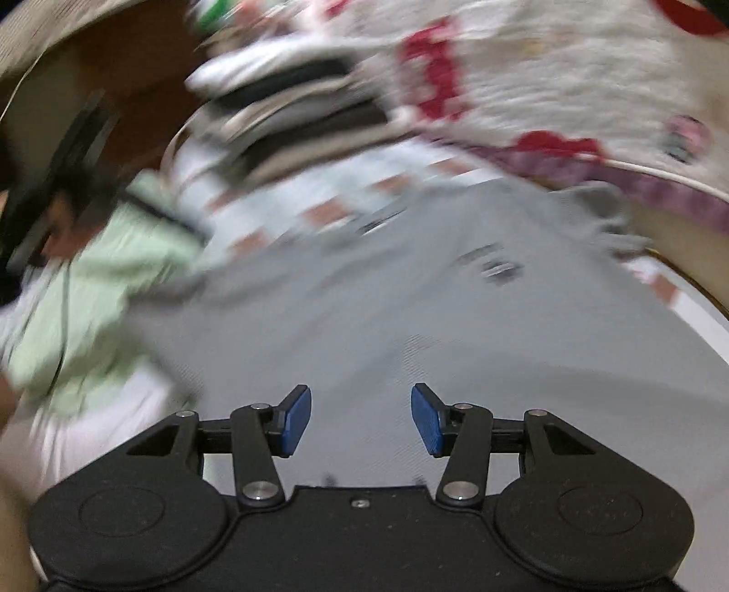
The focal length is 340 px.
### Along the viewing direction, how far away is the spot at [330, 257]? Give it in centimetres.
40.7 cm

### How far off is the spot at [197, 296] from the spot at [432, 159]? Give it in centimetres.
49.4 cm

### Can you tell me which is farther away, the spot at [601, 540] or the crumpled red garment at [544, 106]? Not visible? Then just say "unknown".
unknown

